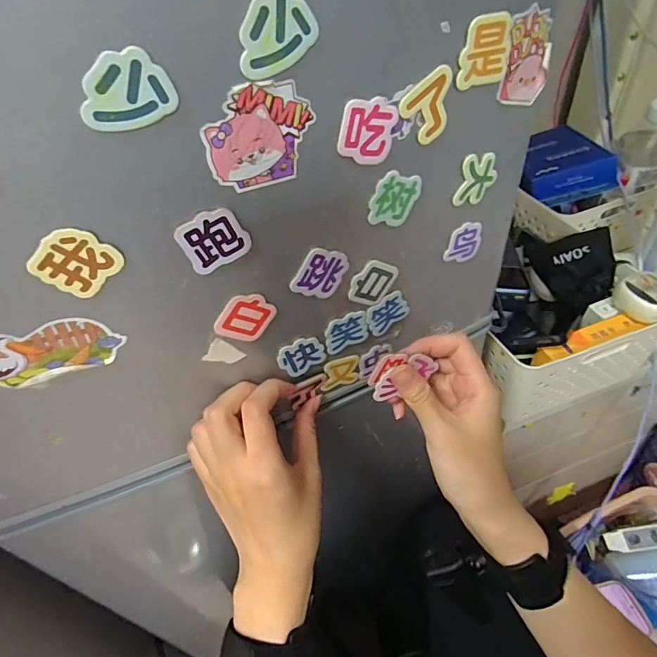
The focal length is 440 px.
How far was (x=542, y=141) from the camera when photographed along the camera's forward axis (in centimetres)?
71.1

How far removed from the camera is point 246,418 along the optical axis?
0.928 ft

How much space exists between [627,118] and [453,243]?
733 mm

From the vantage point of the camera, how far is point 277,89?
0.192m

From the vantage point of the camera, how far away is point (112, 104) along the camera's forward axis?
0.551 ft

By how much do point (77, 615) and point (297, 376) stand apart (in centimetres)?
38.3

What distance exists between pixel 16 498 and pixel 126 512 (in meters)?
0.585

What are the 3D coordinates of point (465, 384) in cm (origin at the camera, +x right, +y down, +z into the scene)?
(9.7, 3.9, 31.1)

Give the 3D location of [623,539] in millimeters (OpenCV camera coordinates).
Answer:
(510, 364, 776)

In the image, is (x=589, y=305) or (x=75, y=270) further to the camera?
(x=589, y=305)

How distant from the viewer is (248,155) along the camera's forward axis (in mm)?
206

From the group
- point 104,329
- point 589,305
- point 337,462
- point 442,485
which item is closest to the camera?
point 104,329

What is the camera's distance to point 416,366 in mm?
313

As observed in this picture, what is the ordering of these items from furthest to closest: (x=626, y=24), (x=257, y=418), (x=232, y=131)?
(x=626, y=24), (x=257, y=418), (x=232, y=131)

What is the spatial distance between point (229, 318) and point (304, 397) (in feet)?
0.354

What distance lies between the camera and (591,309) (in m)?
0.492

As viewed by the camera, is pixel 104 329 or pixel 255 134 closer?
pixel 255 134

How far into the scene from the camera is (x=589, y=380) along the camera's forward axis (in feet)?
1.626

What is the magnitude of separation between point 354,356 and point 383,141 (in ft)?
0.547

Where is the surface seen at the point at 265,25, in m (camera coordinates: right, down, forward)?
(-0.026, -0.124, 0.172)

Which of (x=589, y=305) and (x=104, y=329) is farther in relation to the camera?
(x=589, y=305)

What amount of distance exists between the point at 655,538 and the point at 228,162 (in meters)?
0.943

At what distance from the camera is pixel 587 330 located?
18.19 inches
